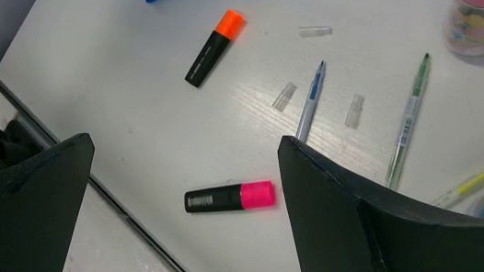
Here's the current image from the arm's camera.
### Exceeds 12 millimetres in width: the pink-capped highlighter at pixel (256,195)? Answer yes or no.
yes

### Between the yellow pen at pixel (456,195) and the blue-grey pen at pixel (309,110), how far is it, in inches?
5.7 inches

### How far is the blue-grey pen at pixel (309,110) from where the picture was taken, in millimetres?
377 millimetres

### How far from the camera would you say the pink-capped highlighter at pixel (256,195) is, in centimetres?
36.7 centimetres

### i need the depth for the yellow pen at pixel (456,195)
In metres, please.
0.296 metres

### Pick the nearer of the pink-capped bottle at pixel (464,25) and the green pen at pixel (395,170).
the pink-capped bottle

